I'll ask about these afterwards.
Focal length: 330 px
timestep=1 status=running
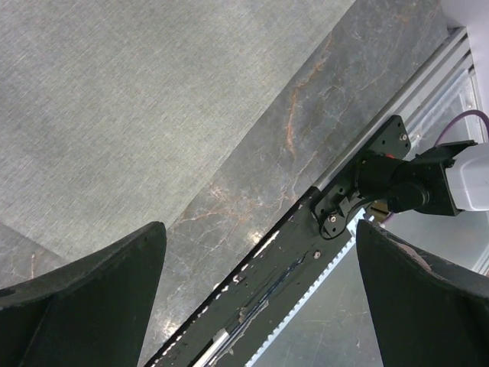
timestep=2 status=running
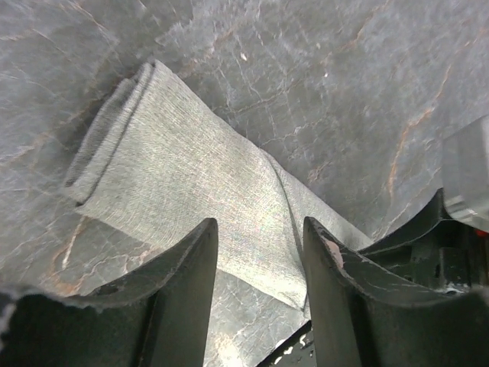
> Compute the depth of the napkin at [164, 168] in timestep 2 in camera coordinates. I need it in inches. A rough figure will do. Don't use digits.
Seven inches.
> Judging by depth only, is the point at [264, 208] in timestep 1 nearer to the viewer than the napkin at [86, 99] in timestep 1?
No.
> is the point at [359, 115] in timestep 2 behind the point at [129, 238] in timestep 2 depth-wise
Yes.
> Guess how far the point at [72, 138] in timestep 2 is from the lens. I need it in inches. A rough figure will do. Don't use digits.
Seven inches.
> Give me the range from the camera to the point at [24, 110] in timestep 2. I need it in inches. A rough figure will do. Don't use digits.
Seven inches.
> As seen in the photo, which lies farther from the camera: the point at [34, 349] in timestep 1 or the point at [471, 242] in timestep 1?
The point at [471, 242] in timestep 1.
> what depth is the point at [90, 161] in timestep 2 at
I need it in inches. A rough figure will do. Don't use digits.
Six inches.
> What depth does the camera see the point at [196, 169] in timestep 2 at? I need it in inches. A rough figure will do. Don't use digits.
Eight inches.
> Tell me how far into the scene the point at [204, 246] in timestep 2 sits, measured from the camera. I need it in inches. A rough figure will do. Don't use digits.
Four inches.
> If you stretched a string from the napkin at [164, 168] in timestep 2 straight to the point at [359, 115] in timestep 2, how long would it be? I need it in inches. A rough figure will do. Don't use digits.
Eight inches.
